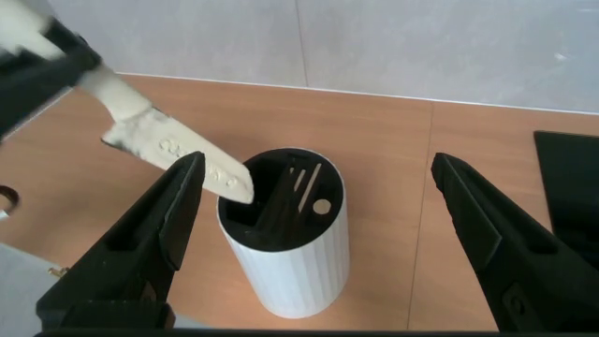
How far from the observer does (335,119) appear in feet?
2.271

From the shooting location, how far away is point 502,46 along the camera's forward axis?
0.522 m

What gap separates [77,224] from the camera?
616 millimetres

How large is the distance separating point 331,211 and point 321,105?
1.431 ft

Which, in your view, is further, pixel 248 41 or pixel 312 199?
pixel 248 41

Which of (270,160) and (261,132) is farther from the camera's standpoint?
(261,132)

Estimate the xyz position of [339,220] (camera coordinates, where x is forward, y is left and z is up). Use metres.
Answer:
(0.339, -0.046, -0.057)

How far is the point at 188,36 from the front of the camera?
75.1 centimetres

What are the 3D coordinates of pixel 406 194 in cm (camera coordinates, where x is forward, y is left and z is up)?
(52.1, -18.6, -4.4)

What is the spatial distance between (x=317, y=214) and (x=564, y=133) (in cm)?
51.4

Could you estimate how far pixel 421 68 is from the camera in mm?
602

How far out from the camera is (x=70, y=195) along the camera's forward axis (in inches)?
26.94

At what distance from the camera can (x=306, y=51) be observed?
66.7 centimetres

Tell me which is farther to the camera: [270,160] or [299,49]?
[299,49]

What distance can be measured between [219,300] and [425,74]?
21.90 inches

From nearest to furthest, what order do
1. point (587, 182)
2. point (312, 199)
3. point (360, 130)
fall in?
1. point (312, 199)
2. point (587, 182)
3. point (360, 130)

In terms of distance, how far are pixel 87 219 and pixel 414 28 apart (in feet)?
2.412

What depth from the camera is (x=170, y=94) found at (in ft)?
2.895

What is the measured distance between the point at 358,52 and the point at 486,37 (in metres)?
0.225

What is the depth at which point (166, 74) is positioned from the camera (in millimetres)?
882

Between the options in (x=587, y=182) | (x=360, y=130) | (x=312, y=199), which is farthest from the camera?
(x=360, y=130)

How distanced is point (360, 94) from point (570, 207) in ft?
1.400

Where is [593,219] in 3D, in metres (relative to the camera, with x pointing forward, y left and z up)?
(0.439, -0.430, -0.073)
